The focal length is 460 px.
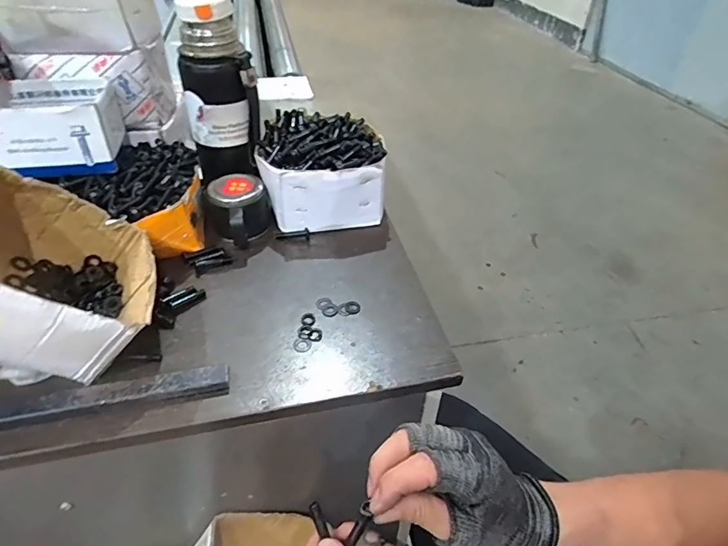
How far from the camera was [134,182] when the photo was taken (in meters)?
0.476

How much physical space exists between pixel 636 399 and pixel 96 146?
1310 mm

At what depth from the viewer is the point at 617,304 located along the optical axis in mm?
1441

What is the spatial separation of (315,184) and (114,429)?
0.982 feet

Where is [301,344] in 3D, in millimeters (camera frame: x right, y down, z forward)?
(-57, 65, 422)

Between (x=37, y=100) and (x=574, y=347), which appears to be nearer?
(x=37, y=100)

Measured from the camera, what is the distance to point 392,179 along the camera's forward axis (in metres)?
1.591

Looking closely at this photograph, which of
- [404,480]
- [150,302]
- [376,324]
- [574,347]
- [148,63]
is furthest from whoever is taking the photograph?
[574,347]

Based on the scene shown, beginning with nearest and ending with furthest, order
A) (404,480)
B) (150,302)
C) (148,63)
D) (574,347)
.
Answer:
(404,480) < (150,302) < (148,63) < (574,347)

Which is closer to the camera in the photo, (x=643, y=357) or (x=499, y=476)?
(x=499, y=476)

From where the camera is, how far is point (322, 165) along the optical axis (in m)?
0.509

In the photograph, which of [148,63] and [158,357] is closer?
[158,357]

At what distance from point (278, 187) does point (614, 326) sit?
1.247 metres

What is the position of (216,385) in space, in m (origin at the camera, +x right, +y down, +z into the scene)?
(-0.120, 0.091, 0.376)

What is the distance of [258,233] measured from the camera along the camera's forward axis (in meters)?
0.540

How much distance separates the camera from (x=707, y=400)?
1.272m

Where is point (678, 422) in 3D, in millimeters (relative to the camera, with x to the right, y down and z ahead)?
(804, 383, 1185)

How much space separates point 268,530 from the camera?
1.675 ft

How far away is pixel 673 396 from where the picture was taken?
1.251m

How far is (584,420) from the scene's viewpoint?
3.771 ft

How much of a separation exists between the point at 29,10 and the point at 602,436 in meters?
1.294

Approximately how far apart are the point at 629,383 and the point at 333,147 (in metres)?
1.125

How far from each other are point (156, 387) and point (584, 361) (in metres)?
1.214
